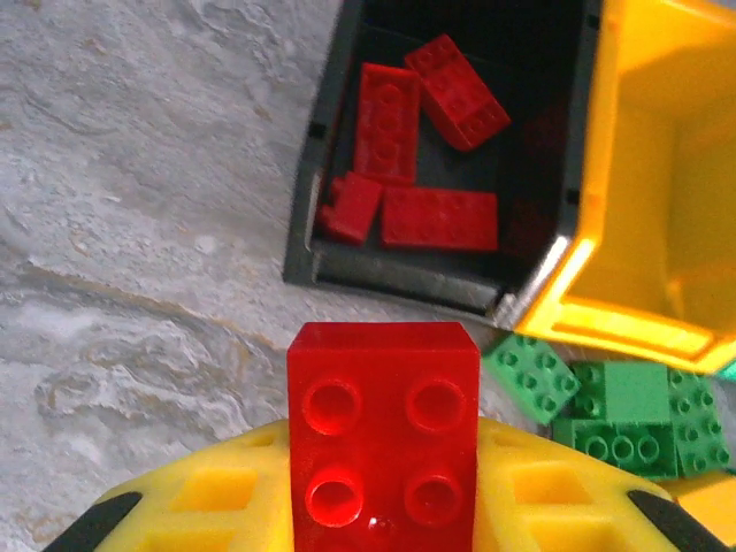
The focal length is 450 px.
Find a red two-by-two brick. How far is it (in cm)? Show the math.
Position in the image: (384, 393)
Opposite edges: (290, 437), (476, 437)
Apparent span = 476 - 290 = 186 px
Physical span ≈ 3.1 cm
Depth = focal length × physical span / apparent span = 450 × 3.1 / 186 = 7.5 cm
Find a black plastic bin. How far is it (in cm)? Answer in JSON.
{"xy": [530, 48], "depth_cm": 26.3}
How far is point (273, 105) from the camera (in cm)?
26.0
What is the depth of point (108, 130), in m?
0.242
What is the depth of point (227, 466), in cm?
7.1
